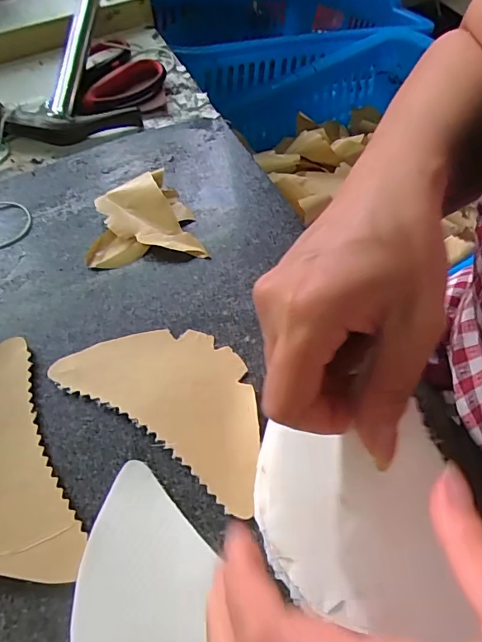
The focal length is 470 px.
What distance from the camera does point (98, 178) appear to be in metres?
0.40

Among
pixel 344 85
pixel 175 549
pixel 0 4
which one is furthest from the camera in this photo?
pixel 344 85

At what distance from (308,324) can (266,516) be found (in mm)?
115

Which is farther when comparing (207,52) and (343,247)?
(207,52)

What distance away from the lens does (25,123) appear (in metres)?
0.44

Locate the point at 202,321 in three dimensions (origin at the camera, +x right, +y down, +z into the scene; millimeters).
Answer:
(-26, 0, 319)

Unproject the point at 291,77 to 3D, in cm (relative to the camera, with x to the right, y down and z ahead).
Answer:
(7.2, -34.4, 66.1)

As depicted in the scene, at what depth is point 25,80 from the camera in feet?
1.73

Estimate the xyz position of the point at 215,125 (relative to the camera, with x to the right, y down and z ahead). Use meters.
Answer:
(-0.024, -0.180, 0.432)

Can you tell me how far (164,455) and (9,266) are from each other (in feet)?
0.63

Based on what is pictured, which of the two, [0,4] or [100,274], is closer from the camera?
[100,274]

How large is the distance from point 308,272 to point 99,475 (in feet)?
0.56

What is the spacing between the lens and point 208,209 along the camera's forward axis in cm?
37.5

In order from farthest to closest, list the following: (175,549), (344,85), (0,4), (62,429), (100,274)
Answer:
(344,85) → (0,4) → (100,274) → (62,429) → (175,549)

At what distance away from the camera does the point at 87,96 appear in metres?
0.48

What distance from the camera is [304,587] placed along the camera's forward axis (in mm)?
220

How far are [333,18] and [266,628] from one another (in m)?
1.14

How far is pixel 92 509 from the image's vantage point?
0.836ft

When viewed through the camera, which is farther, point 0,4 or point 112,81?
point 0,4

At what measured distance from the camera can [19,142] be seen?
0.45m

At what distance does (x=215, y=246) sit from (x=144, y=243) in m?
0.05

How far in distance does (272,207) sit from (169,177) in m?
0.10

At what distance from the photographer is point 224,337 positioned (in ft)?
1.02
